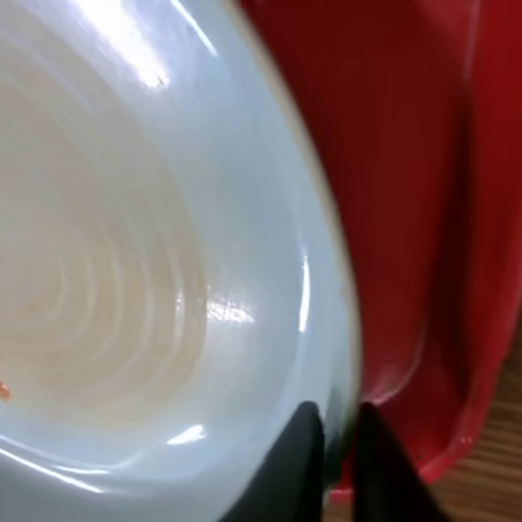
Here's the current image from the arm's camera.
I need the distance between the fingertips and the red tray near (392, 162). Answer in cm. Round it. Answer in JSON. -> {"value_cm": 5}
